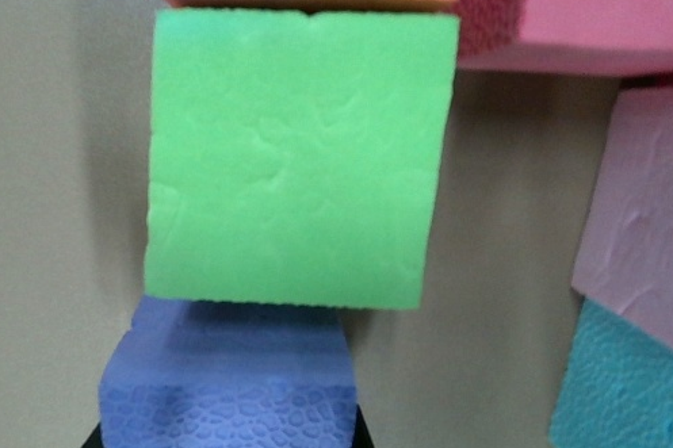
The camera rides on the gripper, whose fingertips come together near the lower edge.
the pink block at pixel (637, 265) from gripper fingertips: 5.0 inches.
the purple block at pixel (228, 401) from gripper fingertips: 2.3 inches.
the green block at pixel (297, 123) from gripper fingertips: 4.2 inches.
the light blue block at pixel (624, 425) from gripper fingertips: 4.5 inches.
